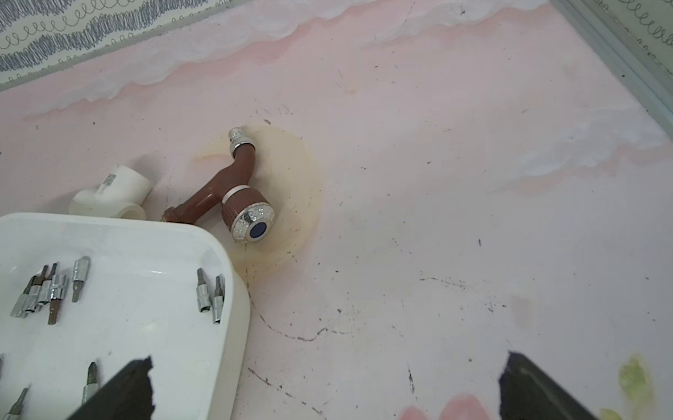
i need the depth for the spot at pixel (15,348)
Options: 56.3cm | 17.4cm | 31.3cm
31.3cm
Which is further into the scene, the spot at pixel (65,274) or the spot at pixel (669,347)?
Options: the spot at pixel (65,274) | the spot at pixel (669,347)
the spot at pixel (65,274)
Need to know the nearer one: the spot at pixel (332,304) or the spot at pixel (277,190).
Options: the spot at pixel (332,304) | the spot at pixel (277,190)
the spot at pixel (332,304)
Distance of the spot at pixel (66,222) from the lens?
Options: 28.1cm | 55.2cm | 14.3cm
28.1cm
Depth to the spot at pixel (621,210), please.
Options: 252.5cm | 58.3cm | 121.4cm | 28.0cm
28.0cm
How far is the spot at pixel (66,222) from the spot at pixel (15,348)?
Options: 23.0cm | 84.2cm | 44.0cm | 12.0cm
12.0cm
